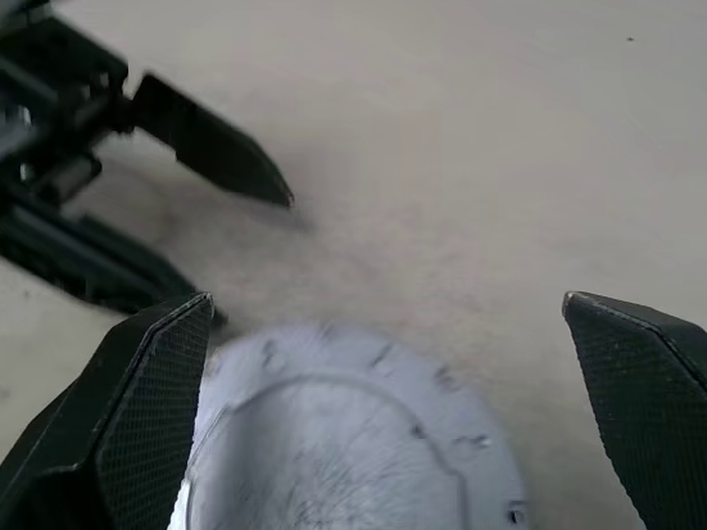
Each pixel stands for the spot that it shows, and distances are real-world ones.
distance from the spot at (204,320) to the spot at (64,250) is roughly 68 mm
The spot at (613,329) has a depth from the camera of 86 mm.
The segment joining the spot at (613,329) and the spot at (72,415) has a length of 81 mm.
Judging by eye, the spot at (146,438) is 67 mm from the camera.
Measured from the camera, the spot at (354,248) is 215 mm away.
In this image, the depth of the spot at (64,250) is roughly 138 mm.
